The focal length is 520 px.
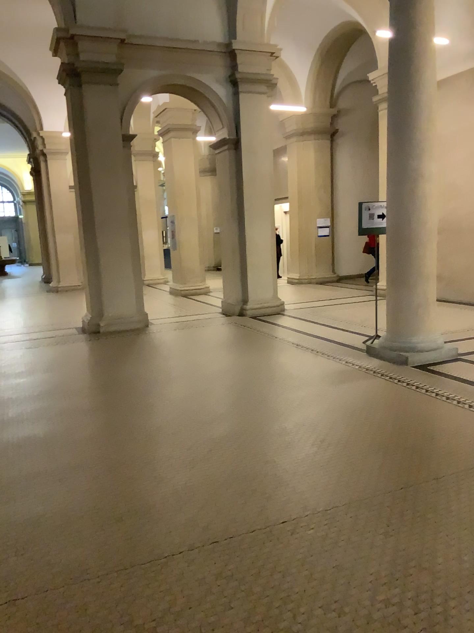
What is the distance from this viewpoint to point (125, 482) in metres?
3.30

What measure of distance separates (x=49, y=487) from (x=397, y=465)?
2.21 metres

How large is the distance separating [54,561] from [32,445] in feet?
5.16

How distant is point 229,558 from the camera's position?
2477 mm

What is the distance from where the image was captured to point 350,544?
2547 mm

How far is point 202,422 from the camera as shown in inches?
167

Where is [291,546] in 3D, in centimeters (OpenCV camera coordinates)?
(27, 115, 255)

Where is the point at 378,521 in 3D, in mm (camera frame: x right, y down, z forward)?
(735, 1099, 2721)

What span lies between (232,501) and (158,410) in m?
1.71

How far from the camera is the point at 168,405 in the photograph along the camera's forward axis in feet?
15.3

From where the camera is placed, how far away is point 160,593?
226 cm

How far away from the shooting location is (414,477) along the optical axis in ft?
10.4

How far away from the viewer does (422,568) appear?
234cm

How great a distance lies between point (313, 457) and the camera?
11.5ft

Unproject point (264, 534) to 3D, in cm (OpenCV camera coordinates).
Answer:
(14, 114, 266)
